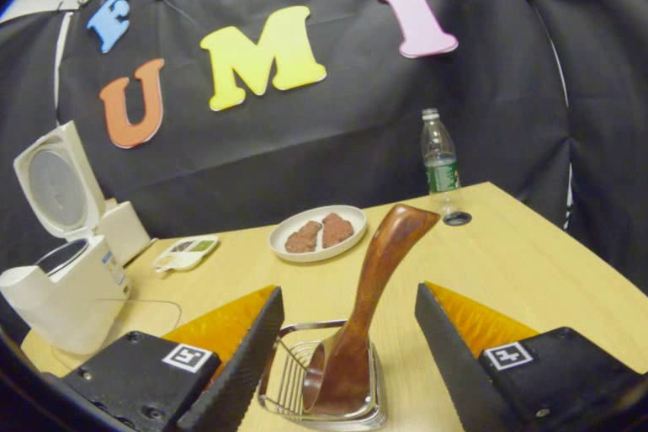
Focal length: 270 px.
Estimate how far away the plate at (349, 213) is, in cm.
56.2
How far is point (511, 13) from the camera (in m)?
0.561
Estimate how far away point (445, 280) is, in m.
0.327
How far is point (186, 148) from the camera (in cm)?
73.1
